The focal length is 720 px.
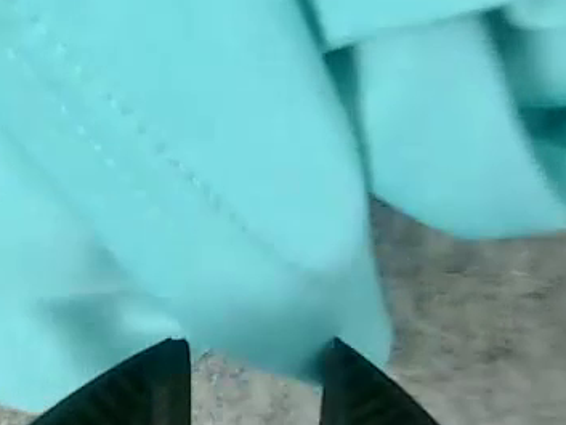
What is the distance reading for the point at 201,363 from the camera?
152 millimetres

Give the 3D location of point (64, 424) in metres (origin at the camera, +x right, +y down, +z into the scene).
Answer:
(-0.031, 0.030, 0.101)

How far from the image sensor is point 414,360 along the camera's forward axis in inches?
5.94

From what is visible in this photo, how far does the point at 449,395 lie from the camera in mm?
154

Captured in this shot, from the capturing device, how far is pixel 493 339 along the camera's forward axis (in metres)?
0.149

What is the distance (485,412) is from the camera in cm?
15.6

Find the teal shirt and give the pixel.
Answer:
[159,149]

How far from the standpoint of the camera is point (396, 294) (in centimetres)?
14.5

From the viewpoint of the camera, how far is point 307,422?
15.8 cm

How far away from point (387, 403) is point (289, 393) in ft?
0.153

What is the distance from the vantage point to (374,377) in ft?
0.387

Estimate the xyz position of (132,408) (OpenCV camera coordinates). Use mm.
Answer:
(-23, 30, 108)
